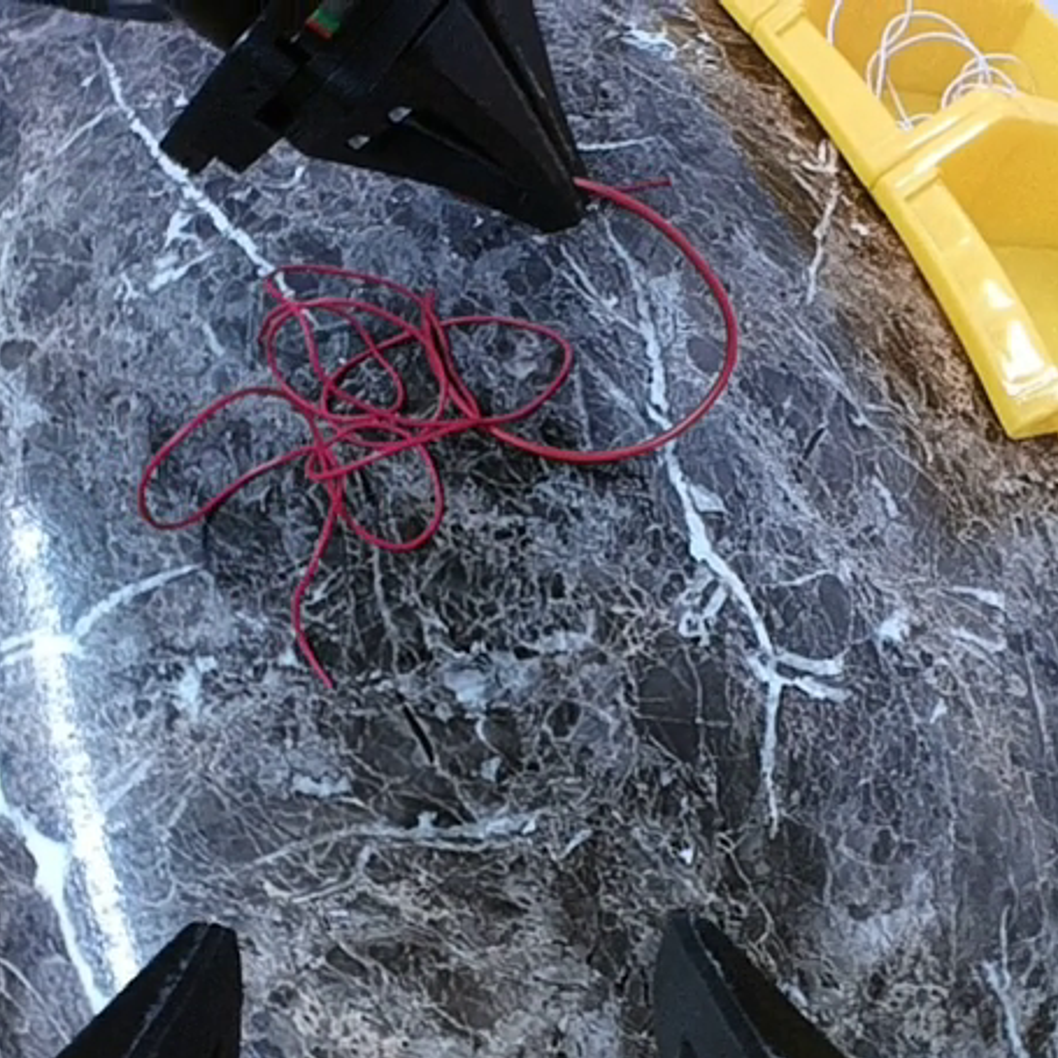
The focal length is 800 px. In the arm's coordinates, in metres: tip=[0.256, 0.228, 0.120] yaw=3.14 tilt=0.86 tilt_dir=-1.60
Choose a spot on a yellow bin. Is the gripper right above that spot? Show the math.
Yellow bin: at (1054, 222)
Where the gripper would land: (440, 926)
Gap right in the image: about 0.290 m
Gap up in the image: about 0.266 m
Image right, in the arm's axes = (cos(yaw), sin(yaw)) = (cos(3.14), sin(3.14)) = (-1.000, 0.002)
Image up, in the arm's axes = (-sin(yaw), cos(yaw)) = (-0.002, -1.000)
Move = gap right * image right + gap up * image up = 0.290 * (-1.000, 0.002) + 0.266 * (-0.002, -1.000) = (-0.291, -0.265) m
Goal = tip + move = (0.256, 0.228) + (-0.291, -0.265) = (-0.035, -0.037) m
Length of the move = sqrt((-0.291)^2 + (-0.265)^2) = 0.394 m
Lined up (within 0.02 m)? 0.394 >= 0.02, so no
